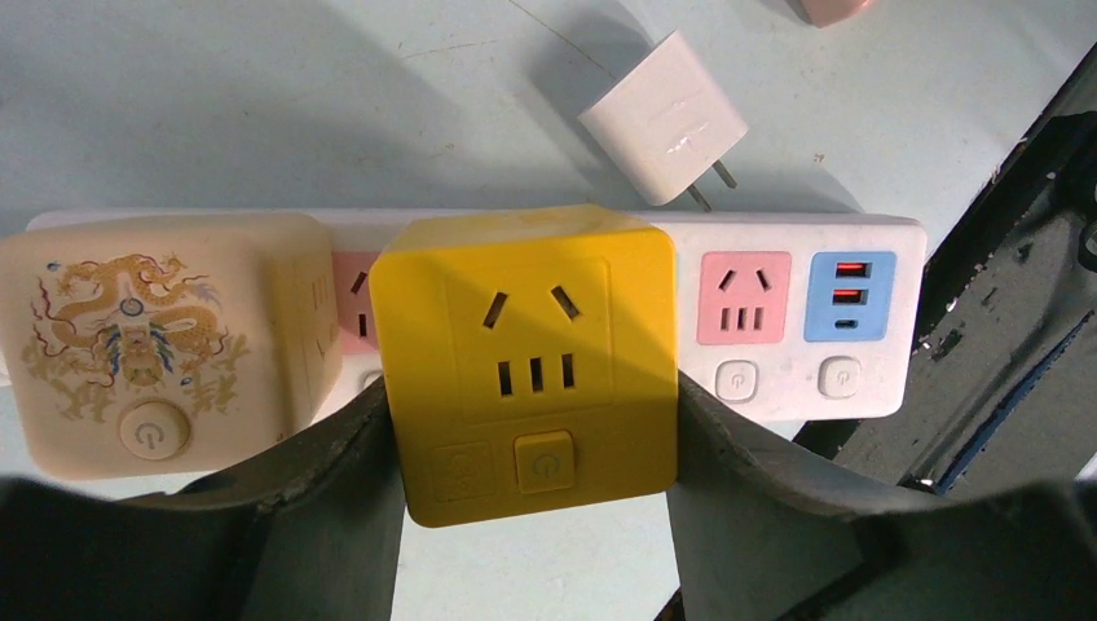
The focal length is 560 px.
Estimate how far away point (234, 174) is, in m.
0.19
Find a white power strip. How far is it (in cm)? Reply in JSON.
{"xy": [797, 281], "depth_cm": 20.0}
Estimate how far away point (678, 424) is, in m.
0.12
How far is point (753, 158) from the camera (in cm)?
21.9
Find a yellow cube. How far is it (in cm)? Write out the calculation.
Location: (523, 296)
Endpoints: (385, 380), (674, 337)
Span in the image = sqrt((674 - 385)^2 + (380 - 337)^2) = 292 px
Actual span ≈ 5.8 cm
Depth = focal length * actual span / span in the image = 560 * 5.8 / 292 = 11.1 cm
